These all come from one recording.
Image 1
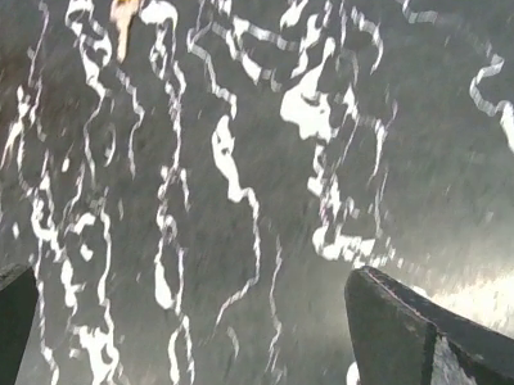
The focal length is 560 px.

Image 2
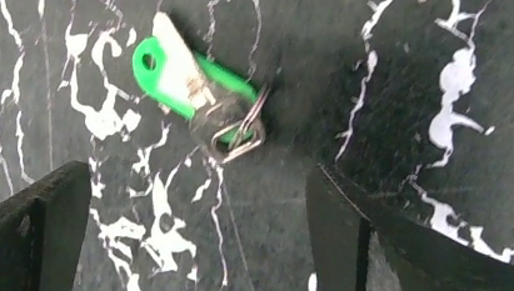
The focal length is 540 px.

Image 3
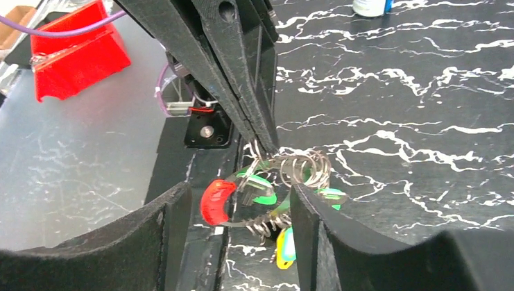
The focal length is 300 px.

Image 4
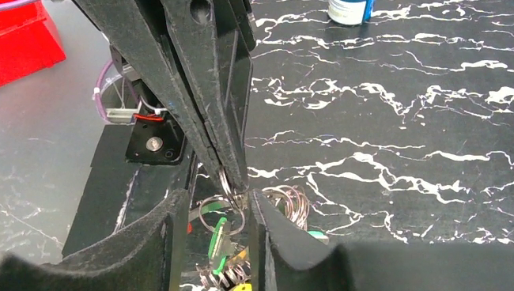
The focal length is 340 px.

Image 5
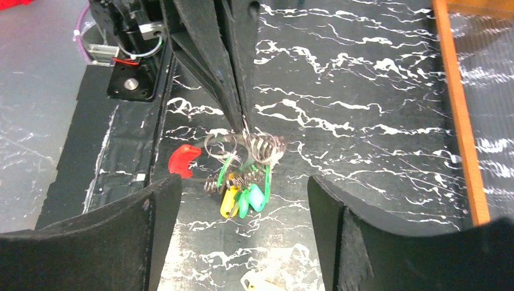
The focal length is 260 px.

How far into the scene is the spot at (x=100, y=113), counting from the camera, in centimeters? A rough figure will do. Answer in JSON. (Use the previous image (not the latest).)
{"answer_cm": 45}
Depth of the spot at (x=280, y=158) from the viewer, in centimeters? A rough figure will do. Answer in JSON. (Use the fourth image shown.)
{"answer_cm": 39}
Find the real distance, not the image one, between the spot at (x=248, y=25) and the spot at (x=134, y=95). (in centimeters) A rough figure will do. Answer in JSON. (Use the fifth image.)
{"answer_cm": 30}
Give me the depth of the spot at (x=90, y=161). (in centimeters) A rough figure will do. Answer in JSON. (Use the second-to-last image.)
{"answer_cm": 40}
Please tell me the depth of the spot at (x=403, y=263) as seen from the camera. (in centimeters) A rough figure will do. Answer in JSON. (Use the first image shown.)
{"answer_cm": 27}
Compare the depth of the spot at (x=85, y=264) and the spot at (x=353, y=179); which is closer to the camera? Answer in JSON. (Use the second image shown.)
{"answer": "spot at (x=353, y=179)"}
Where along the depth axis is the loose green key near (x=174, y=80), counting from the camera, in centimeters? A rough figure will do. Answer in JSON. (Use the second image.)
{"answer_cm": 18}
